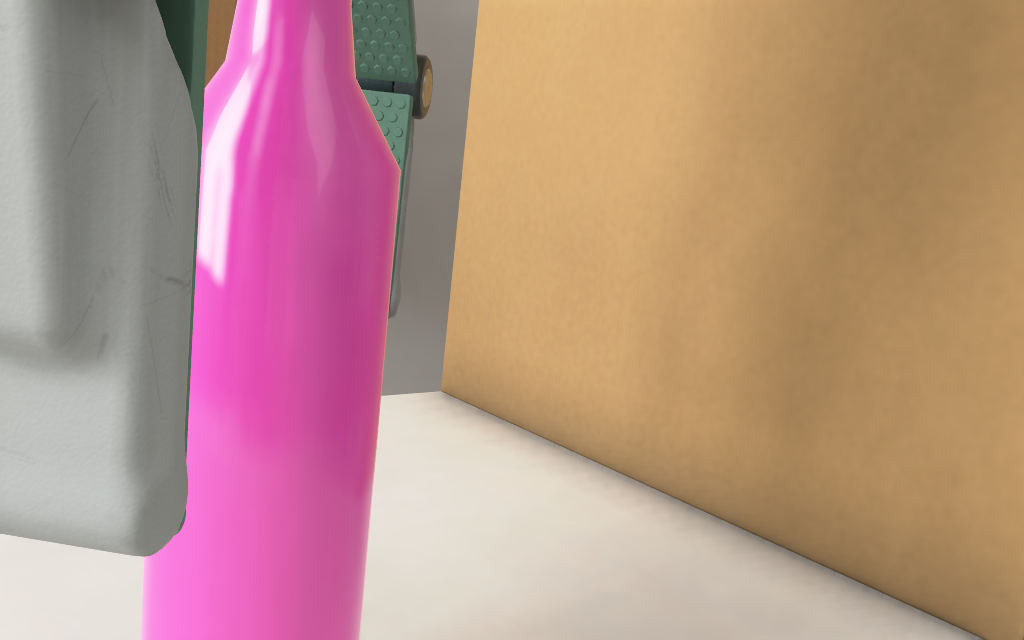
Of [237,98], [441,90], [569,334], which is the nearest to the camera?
[237,98]

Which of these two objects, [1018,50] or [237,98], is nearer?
[237,98]

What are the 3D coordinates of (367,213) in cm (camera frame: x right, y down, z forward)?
(-2.8, -2.1, 17.5)

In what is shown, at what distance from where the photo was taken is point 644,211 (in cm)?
46.4

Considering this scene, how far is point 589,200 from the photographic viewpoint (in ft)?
1.627

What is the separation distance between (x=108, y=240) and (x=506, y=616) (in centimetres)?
25.0

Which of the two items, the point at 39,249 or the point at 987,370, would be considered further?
the point at 987,370

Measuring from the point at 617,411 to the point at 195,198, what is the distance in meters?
0.397

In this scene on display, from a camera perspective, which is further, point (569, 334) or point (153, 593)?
point (569, 334)

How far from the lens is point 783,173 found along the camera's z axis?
0.398 m

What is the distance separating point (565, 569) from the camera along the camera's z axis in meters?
0.356

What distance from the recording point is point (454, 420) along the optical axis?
0.549 metres

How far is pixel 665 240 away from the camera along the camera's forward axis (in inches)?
17.84

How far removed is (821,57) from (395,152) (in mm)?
212

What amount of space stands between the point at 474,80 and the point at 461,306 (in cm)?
14.7

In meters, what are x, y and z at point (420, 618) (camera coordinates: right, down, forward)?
(-0.031, 0.102, 0.305)

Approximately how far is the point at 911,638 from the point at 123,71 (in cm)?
33.5

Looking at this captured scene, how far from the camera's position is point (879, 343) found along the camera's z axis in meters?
0.364

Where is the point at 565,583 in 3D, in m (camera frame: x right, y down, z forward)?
(0.021, 0.101, 0.344)

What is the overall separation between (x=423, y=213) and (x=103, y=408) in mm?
1454

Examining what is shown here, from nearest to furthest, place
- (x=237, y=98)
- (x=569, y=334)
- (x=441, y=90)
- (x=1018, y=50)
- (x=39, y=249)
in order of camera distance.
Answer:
(x=39, y=249) < (x=237, y=98) < (x=1018, y=50) < (x=569, y=334) < (x=441, y=90)

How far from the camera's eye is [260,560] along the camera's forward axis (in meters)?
0.176

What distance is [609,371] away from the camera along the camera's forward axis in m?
0.486
